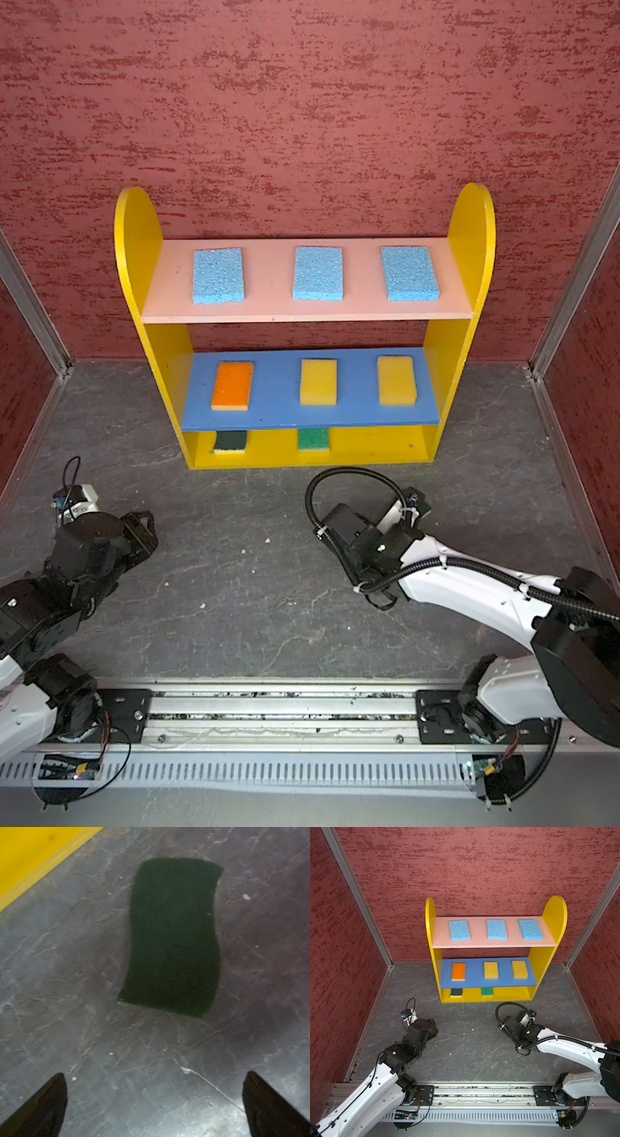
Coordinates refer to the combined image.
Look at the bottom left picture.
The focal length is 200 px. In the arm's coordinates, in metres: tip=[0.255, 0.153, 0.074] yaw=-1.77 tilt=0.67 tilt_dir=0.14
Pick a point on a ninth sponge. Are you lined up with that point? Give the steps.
Ninth sponge: pixel (174, 935)
Going straight down, the gripper lands at: (170, 1054)
Gap right in the image ≈ 0.005 m
Gap up in the image ≈ 0.091 m
Image right, in the arm's axes = (cos(yaw), sin(yaw)) = (cos(-1.77), sin(-1.77)) = (-0.198, -0.980)
Image up, in the arm's axes = (-sin(yaw), cos(yaw)) = (0.980, -0.198)
Move = gap right * image right + gap up * image up = 0.005 * (-0.198, -0.980) + 0.091 * (0.980, -0.198) = (0.088, -0.023) m
Goal = tip + move = (0.255, 0.153) + (0.088, -0.023) = (0.343, 0.130) m
Distance to move = sqrt(0.088^2 + (-0.023)^2) = 0.091 m
Lined up (within 0.02 m)? 0.091 >= 0.02, so no
